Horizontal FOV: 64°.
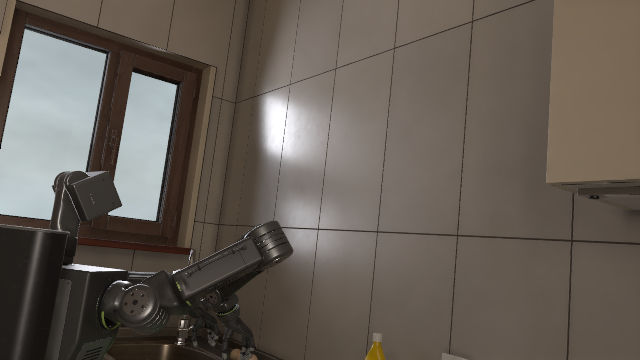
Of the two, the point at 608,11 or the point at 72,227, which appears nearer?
the point at 608,11

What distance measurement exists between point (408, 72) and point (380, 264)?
601 mm

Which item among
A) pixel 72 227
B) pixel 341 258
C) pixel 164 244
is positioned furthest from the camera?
pixel 164 244

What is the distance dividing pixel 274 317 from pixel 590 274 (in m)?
1.184

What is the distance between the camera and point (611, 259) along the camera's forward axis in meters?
1.036

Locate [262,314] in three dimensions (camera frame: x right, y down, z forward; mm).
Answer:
(-225, 527, 2000)

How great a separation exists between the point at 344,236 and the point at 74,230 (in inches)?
33.07

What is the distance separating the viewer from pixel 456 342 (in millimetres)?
1287

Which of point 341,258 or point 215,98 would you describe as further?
point 215,98

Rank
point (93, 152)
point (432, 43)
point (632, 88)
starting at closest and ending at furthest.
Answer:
point (632, 88) → point (432, 43) → point (93, 152)

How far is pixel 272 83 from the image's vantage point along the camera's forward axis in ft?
7.411

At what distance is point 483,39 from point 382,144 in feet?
1.433

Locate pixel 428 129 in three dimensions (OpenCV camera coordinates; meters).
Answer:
(0.316, -0.147, 1.487)

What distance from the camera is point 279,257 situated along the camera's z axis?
1.168 metres

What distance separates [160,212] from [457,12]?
1572 millimetres

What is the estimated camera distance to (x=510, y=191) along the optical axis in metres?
1.242

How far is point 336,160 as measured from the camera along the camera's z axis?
5.913ft

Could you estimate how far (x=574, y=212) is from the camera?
111.1 centimetres

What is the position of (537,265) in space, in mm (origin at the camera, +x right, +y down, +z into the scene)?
(493, 194, 1156)

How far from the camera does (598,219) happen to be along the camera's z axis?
1.069 m

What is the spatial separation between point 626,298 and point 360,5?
129.4cm

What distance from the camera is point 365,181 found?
1.663 meters

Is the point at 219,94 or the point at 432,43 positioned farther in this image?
the point at 219,94
